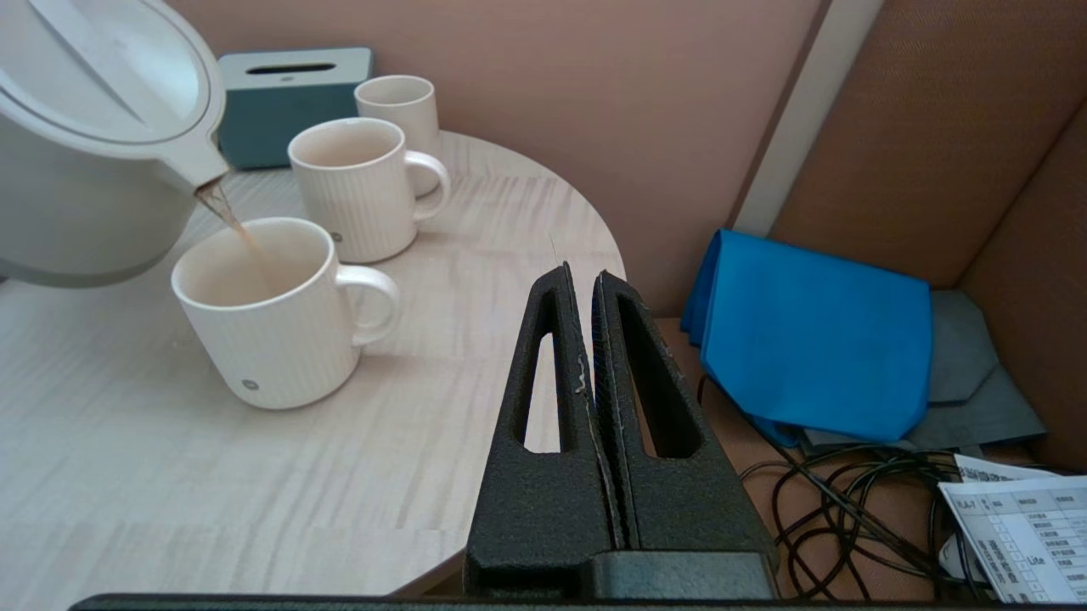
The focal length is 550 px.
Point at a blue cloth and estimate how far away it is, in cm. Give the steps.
Position in the image: (805, 321)
Endpoints: (783, 442), (830, 256)
Apparent size = √((830 − 783)² + (442 − 256)²) = 192 px
Real size ≈ 25.8 cm
Depth = focal length × real size / apparent size = 550 × 25.8 / 192 = 73.9 cm
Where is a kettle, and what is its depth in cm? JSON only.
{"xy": [111, 83], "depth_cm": 28.7}
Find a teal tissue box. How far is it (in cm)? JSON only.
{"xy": [289, 86], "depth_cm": 55.3}
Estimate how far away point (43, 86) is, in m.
0.270
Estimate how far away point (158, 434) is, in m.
0.353
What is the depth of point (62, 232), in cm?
31.9
